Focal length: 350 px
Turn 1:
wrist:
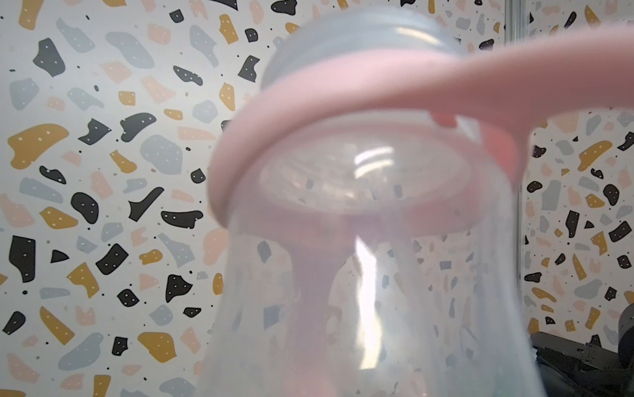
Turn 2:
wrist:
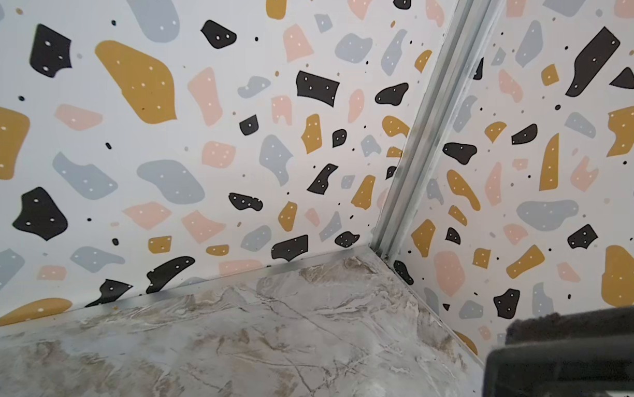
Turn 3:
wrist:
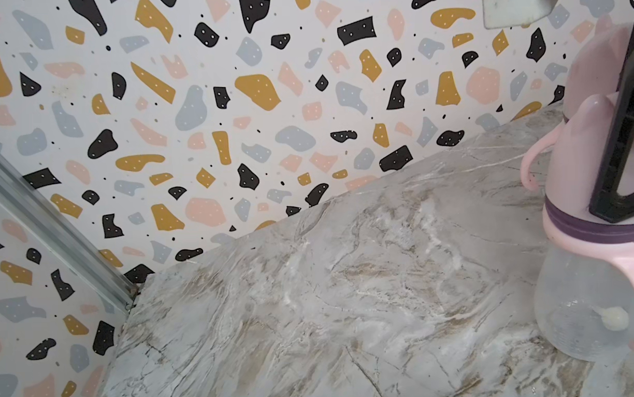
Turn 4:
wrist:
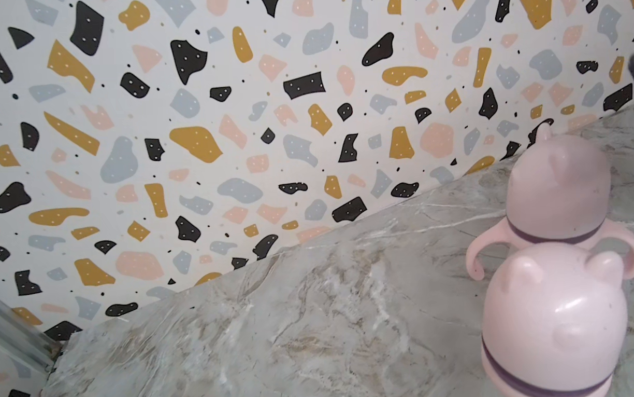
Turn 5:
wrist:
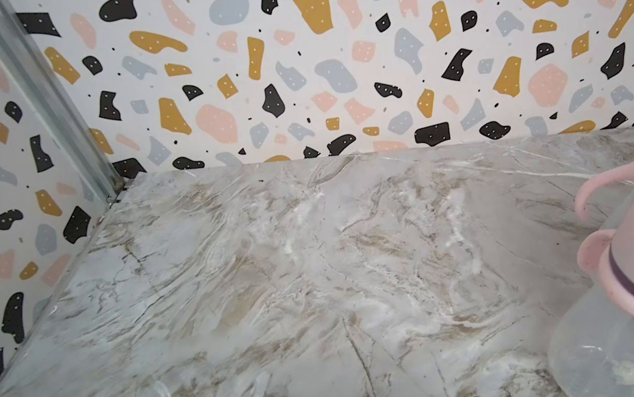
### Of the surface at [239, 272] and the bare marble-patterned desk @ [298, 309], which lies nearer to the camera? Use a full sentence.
Checking the surface at [239, 272] against the bare marble-patterned desk @ [298, 309], the one with less depth is the bare marble-patterned desk @ [298, 309].

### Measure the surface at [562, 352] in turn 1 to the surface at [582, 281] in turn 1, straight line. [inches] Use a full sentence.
distance from the surface at [562, 352] in turn 1 to the surface at [582, 281] in turn 1 is roughly 21.8 inches

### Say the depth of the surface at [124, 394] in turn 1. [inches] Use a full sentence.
The surface at [124, 394] in turn 1 has a depth from the camera of 21.7 inches.

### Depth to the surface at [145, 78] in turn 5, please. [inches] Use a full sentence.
Measured from the camera, the surface at [145, 78] in turn 5 is 21.1 inches away.

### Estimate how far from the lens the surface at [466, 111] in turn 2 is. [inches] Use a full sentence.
The range from the camera to the surface at [466, 111] in turn 2 is 17.9 inches.

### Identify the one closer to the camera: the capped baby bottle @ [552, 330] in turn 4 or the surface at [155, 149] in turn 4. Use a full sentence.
Looking at the capped baby bottle @ [552, 330] in turn 4 and the surface at [155, 149] in turn 4, the camera sits closer to the capped baby bottle @ [552, 330] in turn 4.

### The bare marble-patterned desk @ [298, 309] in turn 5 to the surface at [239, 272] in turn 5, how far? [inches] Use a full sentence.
Measured point to point, the bare marble-patterned desk @ [298, 309] in turn 5 and the surface at [239, 272] in turn 5 are 3.6 inches apart.

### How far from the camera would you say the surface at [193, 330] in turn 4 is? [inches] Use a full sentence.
The camera is separated from the surface at [193, 330] in turn 4 by 19.0 inches.

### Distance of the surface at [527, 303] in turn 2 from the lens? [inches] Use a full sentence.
The camera sees the surface at [527, 303] in turn 2 at a depth of 15.6 inches.

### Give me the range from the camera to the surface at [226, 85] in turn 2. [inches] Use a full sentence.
The distance between the lens and the surface at [226, 85] in turn 2 is 13.2 inches.

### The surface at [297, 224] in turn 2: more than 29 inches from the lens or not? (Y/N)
N

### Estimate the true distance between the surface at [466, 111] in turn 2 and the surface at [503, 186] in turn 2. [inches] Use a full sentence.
The direct distance between the surface at [466, 111] in turn 2 and the surface at [503, 186] in turn 2 works out to 4.1 inches.

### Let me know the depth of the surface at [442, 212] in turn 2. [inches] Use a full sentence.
Measured from the camera, the surface at [442, 212] in turn 2 is 19.4 inches away.

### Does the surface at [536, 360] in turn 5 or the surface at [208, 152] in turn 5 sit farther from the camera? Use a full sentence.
Between the surface at [536, 360] in turn 5 and the surface at [208, 152] in turn 5, the object deeper in the scene is the surface at [208, 152] in turn 5.

